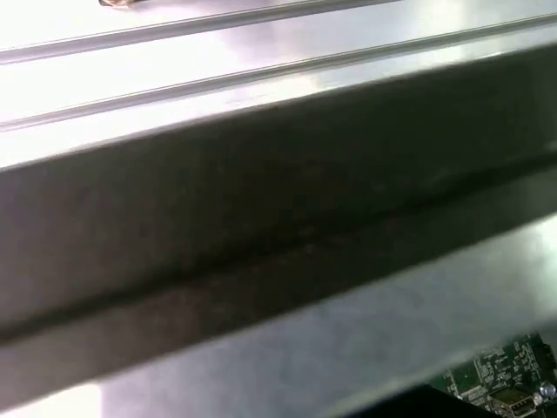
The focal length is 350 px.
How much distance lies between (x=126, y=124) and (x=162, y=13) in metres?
0.071

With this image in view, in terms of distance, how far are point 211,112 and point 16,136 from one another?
0.100 meters

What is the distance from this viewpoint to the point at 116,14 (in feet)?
0.632

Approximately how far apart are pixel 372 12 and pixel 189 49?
0.389 ft

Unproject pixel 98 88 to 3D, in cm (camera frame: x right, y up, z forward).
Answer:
(-9.6, 6.8, 18.4)

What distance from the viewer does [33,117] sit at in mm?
176

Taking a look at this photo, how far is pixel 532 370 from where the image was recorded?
0.603ft

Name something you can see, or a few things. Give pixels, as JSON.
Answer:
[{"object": "metal wall", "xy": [279, 226]}]

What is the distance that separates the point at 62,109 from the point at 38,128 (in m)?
0.015

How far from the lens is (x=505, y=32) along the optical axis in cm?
23.1

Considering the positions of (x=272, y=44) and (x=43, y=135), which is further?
(x=272, y=44)

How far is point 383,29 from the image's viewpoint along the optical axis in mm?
218

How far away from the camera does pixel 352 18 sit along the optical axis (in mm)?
216

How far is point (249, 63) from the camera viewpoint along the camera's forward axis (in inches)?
7.89

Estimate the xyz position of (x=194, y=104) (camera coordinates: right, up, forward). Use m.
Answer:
(-0.046, 0.061, 0.193)

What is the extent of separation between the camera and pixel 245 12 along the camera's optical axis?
207 millimetres

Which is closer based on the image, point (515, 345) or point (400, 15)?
point (515, 345)
